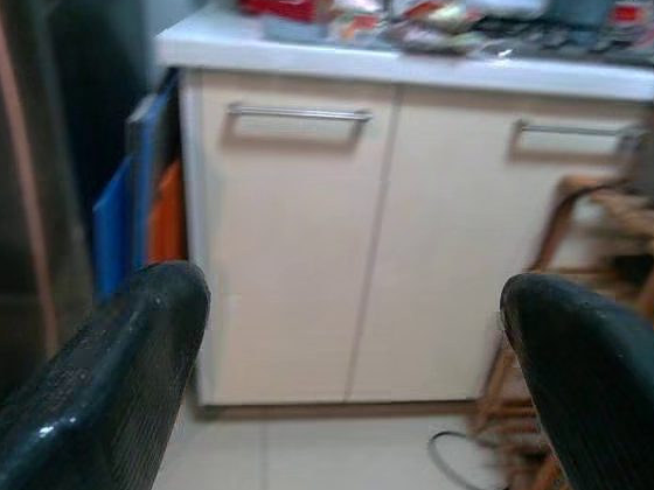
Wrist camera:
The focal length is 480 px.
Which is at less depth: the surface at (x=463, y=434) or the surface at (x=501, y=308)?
the surface at (x=501, y=308)
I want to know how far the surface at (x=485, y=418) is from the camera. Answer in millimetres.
~1041 mm
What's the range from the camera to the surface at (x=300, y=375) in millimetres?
~977 mm
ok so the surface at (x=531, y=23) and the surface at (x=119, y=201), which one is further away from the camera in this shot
the surface at (x=531, y=23)
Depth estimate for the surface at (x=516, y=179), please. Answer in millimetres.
~767 mm
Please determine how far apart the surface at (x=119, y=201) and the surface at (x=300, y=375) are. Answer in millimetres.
~551 mm
